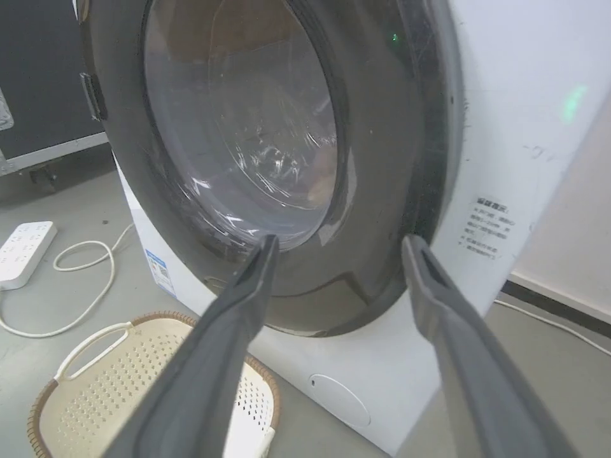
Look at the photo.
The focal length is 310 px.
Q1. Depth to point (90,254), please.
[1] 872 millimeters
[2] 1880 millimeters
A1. 1

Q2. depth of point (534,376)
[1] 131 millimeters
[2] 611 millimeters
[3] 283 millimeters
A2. 2

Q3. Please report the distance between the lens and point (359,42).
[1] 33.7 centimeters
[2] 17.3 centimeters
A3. 2

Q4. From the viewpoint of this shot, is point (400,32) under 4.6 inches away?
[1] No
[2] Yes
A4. 1

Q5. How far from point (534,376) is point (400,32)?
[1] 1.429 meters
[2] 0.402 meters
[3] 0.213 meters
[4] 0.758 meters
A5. 4

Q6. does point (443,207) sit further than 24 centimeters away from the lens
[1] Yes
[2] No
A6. 2

